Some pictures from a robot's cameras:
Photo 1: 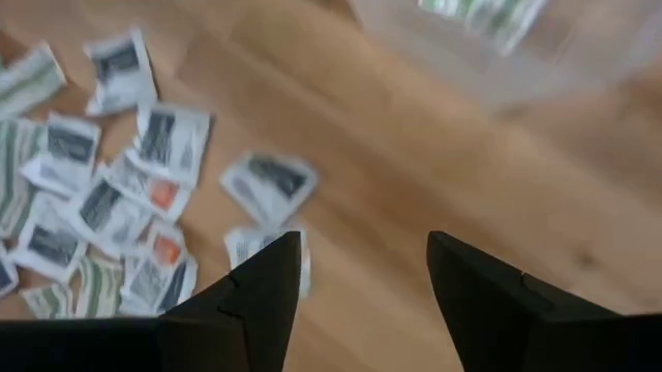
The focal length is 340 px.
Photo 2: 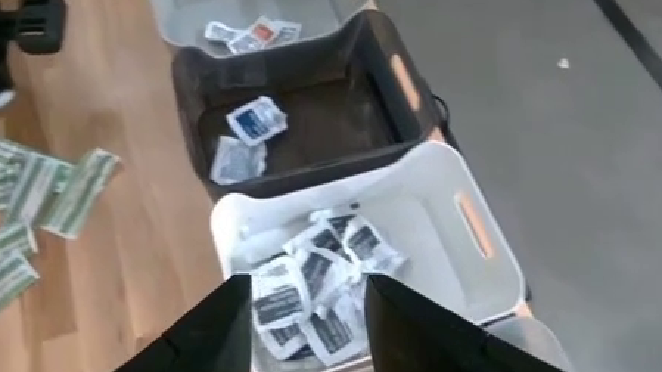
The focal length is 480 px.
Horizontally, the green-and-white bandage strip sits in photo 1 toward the left.
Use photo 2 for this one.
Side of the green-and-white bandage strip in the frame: left.
